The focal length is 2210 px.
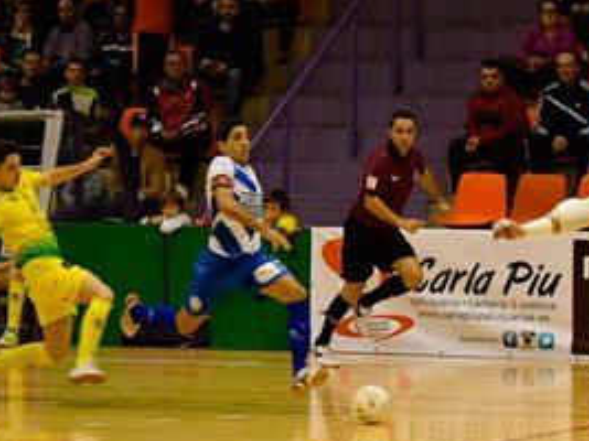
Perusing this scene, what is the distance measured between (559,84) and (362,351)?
339cm

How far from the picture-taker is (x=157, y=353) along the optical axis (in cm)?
2136

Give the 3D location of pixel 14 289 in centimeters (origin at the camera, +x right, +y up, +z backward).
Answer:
(-274, -68, -2176)

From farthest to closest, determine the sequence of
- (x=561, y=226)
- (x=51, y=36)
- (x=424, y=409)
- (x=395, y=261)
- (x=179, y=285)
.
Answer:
(x=51, y=36)
(x=179, y=285)
(x=395, y=261)
(x=424, y=409)
(x=561, y=226)

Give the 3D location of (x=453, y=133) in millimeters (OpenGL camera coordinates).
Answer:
(1749, 960, -24294)

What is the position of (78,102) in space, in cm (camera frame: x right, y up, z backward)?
(-241, 131, -2470)

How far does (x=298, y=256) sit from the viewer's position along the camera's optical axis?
71.1 feet

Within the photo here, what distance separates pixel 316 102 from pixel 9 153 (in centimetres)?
988

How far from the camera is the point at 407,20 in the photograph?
26099 mm

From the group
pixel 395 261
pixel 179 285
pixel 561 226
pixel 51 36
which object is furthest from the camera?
pixel 51 36

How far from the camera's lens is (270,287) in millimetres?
15626

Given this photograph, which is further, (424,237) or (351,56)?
(351,56)

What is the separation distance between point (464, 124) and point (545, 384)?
697 centimetres

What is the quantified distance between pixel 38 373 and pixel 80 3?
925 cm

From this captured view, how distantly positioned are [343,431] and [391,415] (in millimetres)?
1108

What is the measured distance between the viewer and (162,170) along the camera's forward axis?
23480mm

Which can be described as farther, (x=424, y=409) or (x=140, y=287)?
(x=140, y=287)

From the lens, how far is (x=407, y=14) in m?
26.1

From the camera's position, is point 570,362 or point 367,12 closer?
point 570,362

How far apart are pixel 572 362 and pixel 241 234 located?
5.59m

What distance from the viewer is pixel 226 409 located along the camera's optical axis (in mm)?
15297

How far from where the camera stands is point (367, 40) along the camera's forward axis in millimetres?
26022

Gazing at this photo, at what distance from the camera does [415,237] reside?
21115 millimetres
